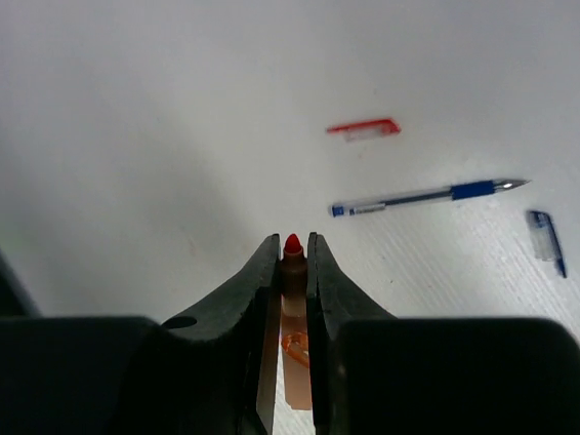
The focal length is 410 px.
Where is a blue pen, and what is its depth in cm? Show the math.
Location: (485, 188)
Endpoints: (331, 211), (528, 181)
Span in pixels = sqrt((528 - 331)**2 + (211 - 181)**2) = 199 px
Actual span ~ 13.1 cm
Depth = focal length * actual span / span in pixels = 410 * 13.1 / 199 = 27.0 cm
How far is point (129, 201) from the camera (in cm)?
27.9
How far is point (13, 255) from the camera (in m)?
0.285
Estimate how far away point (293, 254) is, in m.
0.137
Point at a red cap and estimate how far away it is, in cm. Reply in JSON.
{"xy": [293, 247], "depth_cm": 13.8}
